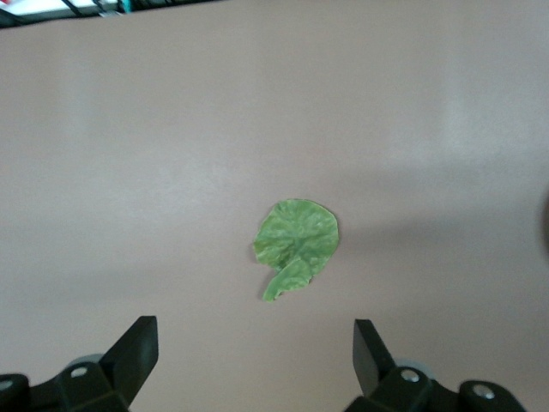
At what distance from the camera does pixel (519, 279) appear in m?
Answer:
About 0.442 m.
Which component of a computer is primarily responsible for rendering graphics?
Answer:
The graphics processing unit (GPU).
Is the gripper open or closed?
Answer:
The gripper is open.
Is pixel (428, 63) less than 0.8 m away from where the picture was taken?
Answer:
Yes.
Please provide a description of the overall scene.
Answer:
A single green, leaf-like piece with a wrinkled surface lies on a plain, pale, slightly glossy surface. Two black gripper fingers with metal fasteners extend into view from the lower corners. A bright area with dark, cable-like shapes is partly visible at the upper left.
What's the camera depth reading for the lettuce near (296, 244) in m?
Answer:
About 0.444 m.
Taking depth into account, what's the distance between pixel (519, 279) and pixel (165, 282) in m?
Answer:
About 0.481 m.
